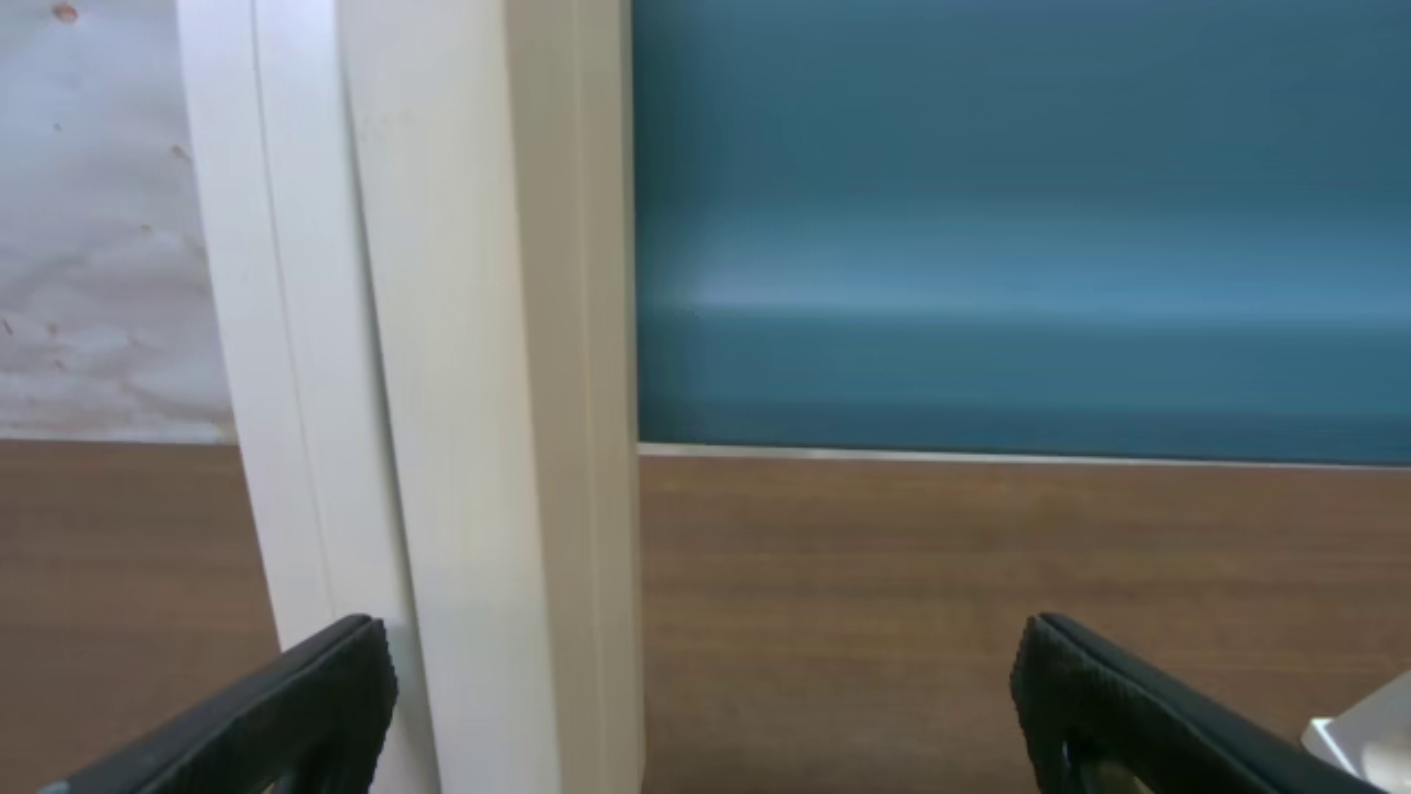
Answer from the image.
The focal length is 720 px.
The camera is 0.268 metres above the table.
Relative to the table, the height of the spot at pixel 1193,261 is 0.149 metres.
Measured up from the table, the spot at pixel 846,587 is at 0.000 metres.
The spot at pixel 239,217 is 0.243 metres above the table.
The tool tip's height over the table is 0.191 metres.
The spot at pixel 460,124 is 0.255 metres above the table.
